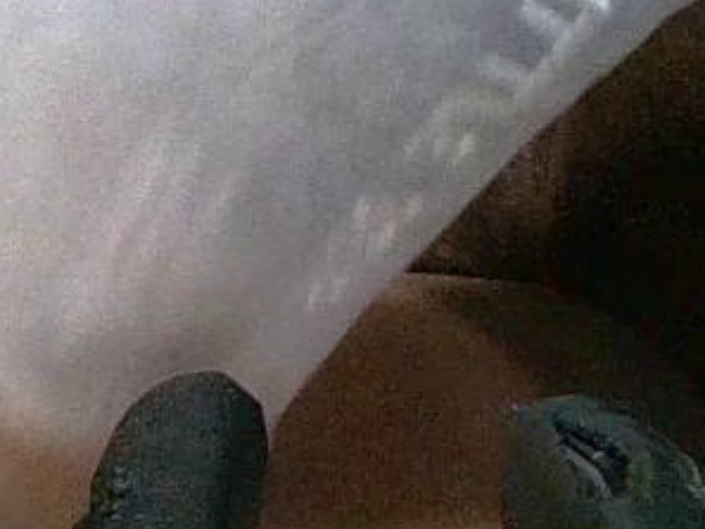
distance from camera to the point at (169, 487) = 7.1 centimetres
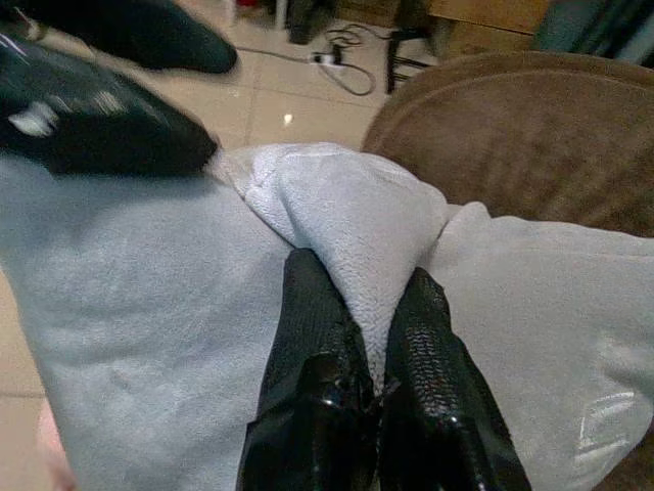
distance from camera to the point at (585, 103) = 51.3 centimetres
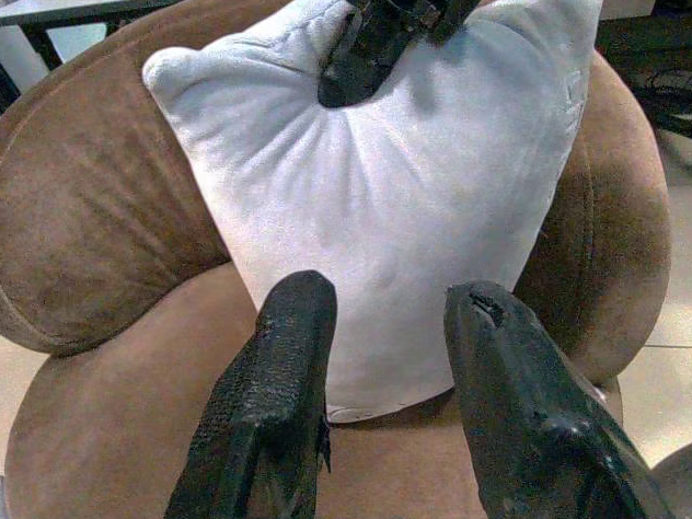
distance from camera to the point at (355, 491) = 43.7 centimetres
